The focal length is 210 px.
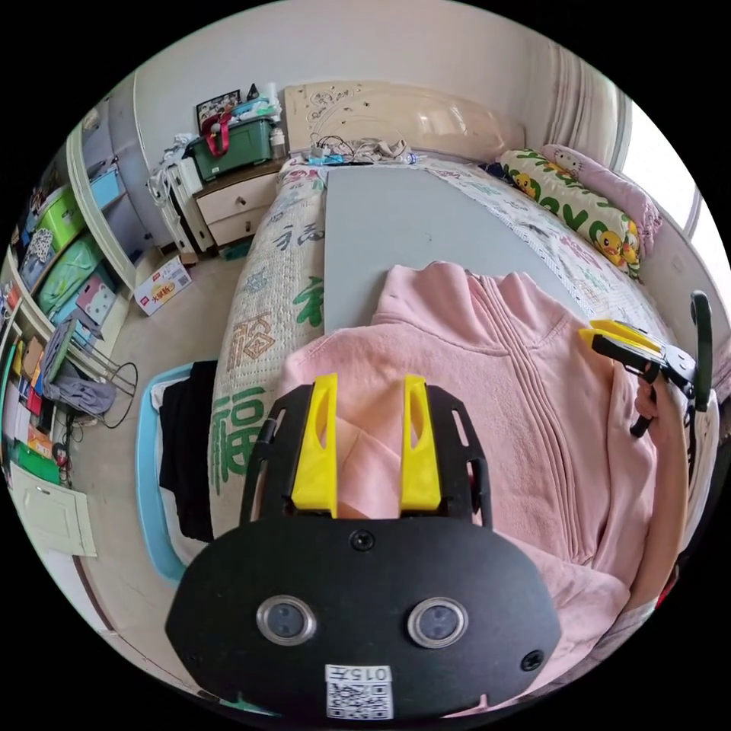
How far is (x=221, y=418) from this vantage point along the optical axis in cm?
27.9

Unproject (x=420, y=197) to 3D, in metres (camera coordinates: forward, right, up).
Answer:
(0.638, 0.206, 0.671)

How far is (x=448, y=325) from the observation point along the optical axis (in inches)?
12.01

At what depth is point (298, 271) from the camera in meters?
0.43

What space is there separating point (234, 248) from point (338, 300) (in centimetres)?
188.7

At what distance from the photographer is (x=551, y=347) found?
0.997 ft

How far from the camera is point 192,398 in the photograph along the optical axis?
20.24 inches

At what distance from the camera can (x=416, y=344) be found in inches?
11.11

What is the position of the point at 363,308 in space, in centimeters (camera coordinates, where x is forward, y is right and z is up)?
(33.8, -0.5, 10.6)

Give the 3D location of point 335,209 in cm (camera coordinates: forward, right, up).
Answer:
(55.2, -9.9, 51.3)

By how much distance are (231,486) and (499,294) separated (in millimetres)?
532

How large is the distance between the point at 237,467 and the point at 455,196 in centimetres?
115.4

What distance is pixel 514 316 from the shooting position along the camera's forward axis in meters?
0.32

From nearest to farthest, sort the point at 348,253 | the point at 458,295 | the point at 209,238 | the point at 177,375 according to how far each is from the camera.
1. the point at 458,295
2. the point at 348,253
3. the point at 177,375
4. the point at 209,238

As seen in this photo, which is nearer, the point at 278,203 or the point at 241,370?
the point at 241,370

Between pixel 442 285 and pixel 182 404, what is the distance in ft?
2.49

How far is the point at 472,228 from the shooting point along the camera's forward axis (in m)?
0.52

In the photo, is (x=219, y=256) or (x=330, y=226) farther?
(x=219, y=256)

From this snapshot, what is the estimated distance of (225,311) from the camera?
127.1 cm

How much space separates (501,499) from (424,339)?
0.23 metres

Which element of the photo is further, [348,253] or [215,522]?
[348,253]

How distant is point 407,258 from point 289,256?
28.8cm

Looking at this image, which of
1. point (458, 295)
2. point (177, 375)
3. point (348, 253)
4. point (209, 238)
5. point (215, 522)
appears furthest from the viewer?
point (209, 238)
